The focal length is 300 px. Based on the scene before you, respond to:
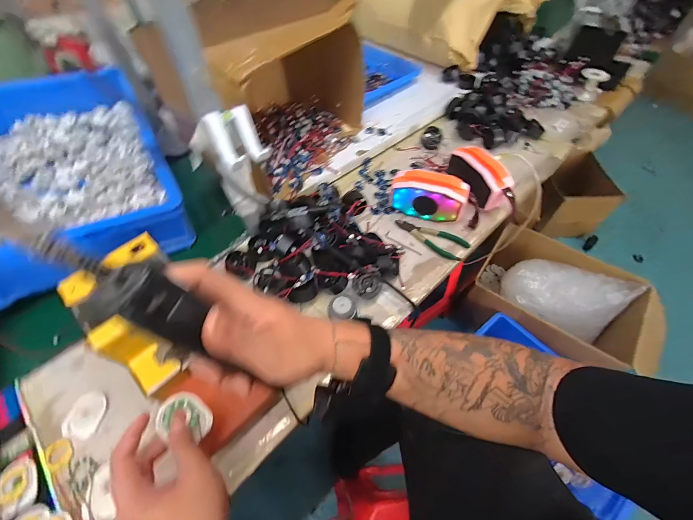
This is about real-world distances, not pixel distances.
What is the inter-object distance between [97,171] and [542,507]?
42.34 inches

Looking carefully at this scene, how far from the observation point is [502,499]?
45.4 centimetres

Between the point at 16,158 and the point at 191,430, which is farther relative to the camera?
the point at 16,158

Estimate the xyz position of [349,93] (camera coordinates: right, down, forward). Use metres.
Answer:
(0.007, -0.406, 0.735)

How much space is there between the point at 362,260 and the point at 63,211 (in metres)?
0.618

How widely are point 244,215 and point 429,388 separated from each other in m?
0.440

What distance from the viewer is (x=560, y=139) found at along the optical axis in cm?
76.1

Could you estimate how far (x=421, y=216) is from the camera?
0.633 meters

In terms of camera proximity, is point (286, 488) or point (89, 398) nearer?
point (89, 398)

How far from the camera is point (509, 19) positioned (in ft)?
3.227

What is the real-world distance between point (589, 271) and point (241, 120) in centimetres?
122.8

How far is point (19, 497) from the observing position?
0.387 meters

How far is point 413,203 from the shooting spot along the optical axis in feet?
2.004

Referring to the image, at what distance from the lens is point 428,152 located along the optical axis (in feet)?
2.535

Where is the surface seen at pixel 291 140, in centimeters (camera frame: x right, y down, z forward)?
(-12.7, -27.6, 69.9)

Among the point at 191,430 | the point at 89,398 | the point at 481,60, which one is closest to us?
the point at 191,430

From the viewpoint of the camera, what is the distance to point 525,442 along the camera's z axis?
293 millimetres

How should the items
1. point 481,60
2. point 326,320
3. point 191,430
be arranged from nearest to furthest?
point 326,320 < point 191,430 < point 481,60

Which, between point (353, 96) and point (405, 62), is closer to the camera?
point (353, 96)

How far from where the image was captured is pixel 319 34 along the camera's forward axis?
0.500m

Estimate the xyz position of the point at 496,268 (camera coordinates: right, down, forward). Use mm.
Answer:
(675, 37, 1361)

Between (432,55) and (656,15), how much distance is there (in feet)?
2.943

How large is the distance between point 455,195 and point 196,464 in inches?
21.83
